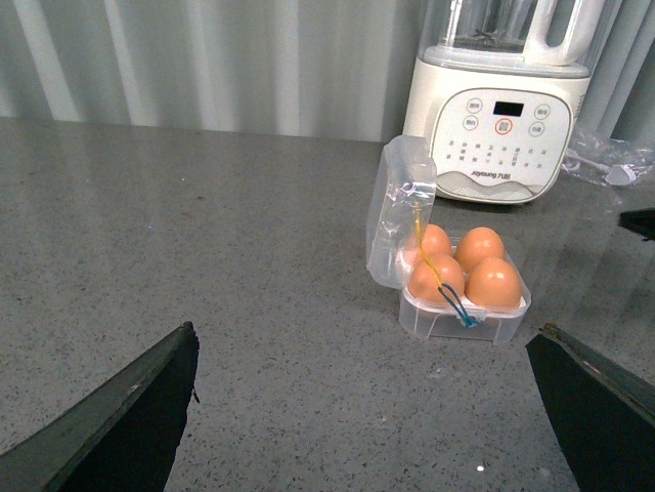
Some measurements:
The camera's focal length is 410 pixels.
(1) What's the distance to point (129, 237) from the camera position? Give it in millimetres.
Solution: 435 mm
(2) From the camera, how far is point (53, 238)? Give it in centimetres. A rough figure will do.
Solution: 43 cm
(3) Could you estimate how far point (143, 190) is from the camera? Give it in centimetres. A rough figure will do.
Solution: 54 cm
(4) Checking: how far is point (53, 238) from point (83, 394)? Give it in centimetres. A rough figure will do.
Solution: 23 cm
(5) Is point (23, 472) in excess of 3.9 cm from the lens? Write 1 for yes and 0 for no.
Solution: 1
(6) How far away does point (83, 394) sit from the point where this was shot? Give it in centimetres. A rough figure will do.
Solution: 27 cm
